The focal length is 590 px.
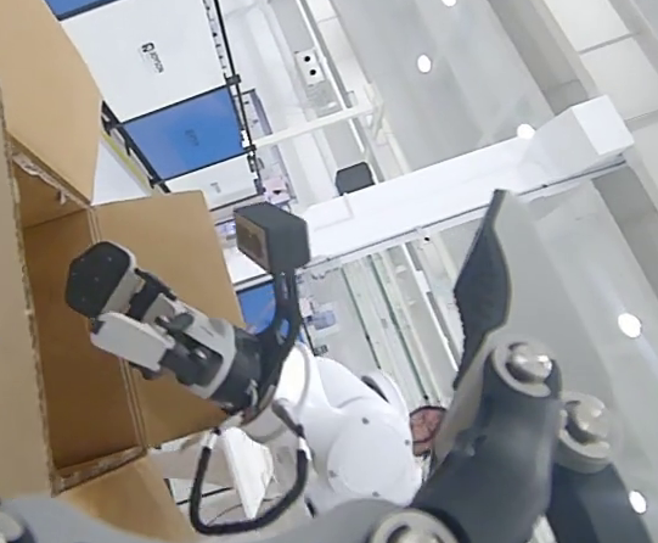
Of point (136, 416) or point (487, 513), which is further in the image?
point (136, 416)

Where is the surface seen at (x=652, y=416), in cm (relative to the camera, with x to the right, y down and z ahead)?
(338.6, 150.6, 721.5)

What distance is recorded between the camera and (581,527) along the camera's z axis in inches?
3.45

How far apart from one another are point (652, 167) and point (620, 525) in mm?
6734

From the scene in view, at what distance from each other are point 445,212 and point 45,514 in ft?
22.67

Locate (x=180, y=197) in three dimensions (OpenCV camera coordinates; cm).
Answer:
(-14.7, -7.3, 57.6)

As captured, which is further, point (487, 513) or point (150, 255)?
point (150, 255)

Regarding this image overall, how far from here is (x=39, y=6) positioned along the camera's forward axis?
39.5 centimetres

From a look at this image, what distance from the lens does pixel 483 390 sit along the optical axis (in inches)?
3.52

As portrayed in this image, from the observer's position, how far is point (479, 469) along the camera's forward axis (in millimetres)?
80

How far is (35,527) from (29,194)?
46.3 cm

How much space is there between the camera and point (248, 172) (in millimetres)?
5906

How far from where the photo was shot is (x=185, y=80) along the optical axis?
13.045 ft

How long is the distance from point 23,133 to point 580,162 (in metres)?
6.55

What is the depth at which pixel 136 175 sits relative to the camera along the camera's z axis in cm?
482.7

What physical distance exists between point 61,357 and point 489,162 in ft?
22.15

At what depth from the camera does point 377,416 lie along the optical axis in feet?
1.56

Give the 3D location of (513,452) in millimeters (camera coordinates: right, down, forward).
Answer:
(22, 22, 83)

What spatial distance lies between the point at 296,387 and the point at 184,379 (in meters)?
0.09

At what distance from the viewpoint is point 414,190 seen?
6.78 m

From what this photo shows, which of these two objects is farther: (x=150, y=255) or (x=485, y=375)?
(x=150, y=255)
